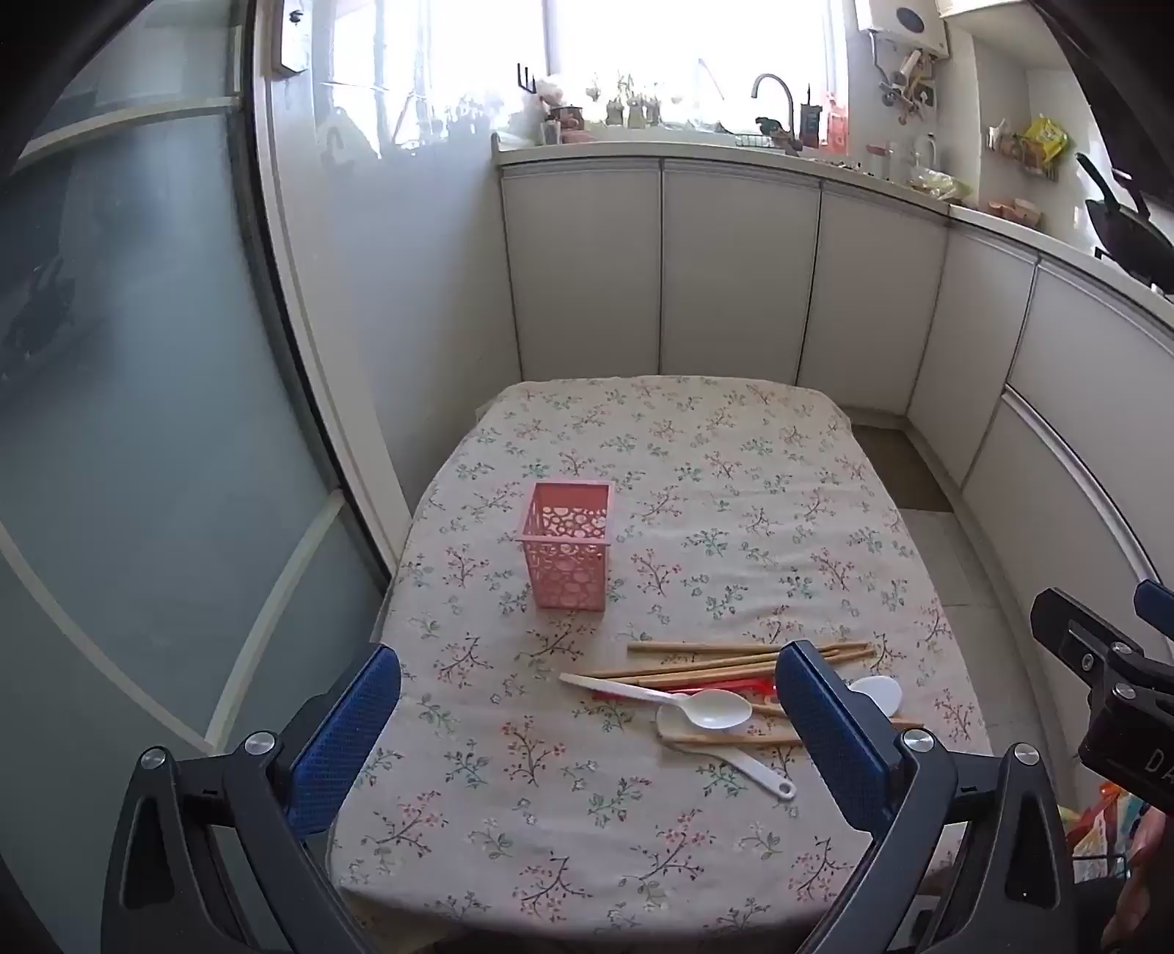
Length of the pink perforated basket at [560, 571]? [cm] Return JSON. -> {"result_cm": 11.9}
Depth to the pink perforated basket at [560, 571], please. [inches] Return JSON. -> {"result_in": 15.3}
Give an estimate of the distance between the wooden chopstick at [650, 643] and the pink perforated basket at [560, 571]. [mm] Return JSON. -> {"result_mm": 104}
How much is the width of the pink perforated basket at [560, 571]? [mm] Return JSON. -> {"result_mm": 73}
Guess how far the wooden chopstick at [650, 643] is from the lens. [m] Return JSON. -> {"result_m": 0.393}
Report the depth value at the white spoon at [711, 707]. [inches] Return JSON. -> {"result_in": 13.5}
